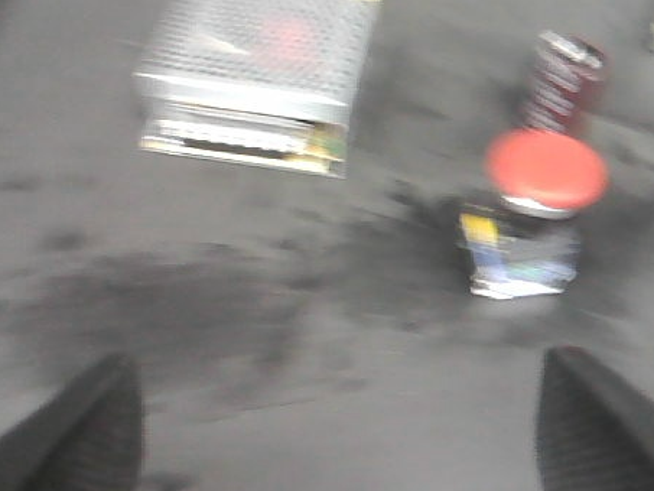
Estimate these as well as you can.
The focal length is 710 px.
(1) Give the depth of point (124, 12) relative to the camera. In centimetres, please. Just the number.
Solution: 45.6
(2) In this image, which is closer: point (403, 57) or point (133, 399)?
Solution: point (133, 399)
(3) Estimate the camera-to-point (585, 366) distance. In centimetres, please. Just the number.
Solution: 11.0
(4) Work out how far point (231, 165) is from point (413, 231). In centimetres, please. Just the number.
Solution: 10.4
